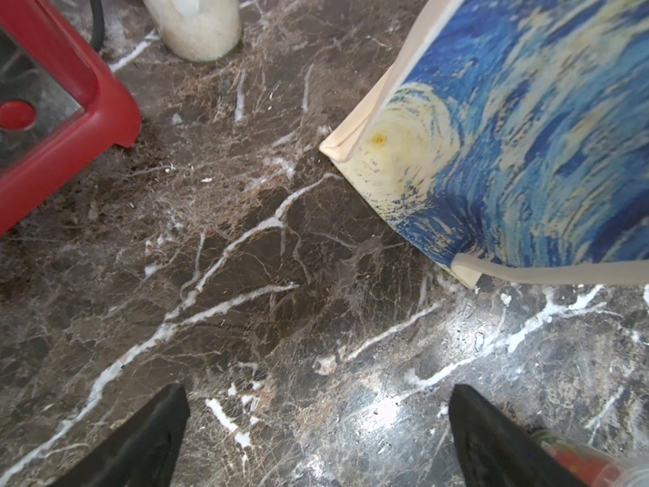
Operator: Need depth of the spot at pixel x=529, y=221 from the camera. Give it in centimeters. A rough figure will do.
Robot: About 15 centimeters.
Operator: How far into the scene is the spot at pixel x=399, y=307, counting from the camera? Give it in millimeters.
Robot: I'd say 205 millimeters.
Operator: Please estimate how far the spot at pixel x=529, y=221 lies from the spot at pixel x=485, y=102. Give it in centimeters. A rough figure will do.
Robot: My estimate is 6 centimeters.
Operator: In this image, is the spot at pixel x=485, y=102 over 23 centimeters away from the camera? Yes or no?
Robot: No
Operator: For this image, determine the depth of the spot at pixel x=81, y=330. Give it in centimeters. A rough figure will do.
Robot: Roughly 17 centimeters from the viewpoint.
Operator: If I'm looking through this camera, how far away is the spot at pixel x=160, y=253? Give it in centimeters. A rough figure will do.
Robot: Maybe 19 centimeters.
